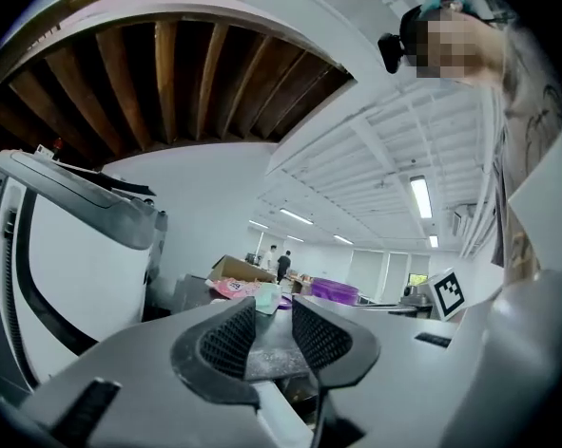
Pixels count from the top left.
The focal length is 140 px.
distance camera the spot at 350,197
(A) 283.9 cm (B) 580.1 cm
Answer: A
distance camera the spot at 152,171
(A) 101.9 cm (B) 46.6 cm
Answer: A
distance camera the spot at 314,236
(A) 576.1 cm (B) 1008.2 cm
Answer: A
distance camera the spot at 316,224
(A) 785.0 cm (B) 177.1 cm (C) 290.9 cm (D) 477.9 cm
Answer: D
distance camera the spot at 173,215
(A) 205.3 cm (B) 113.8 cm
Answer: B
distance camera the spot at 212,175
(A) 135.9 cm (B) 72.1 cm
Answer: A
